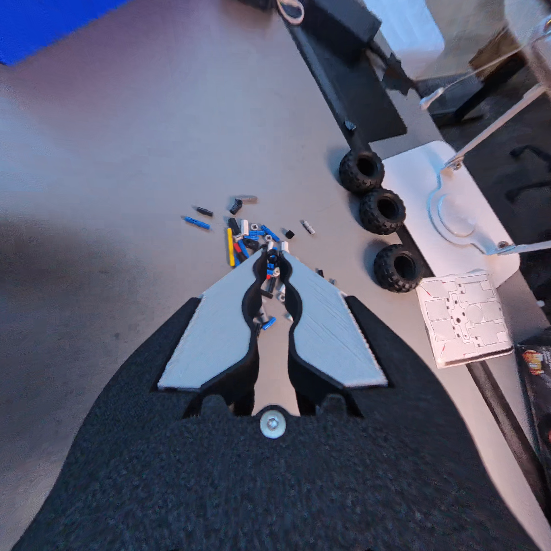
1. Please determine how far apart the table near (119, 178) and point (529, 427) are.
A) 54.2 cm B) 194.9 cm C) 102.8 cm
A
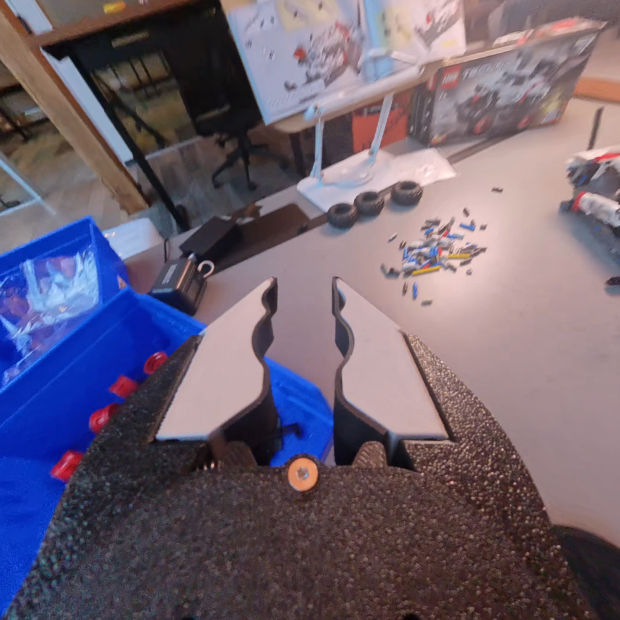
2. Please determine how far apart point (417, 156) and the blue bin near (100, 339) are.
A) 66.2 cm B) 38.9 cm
A
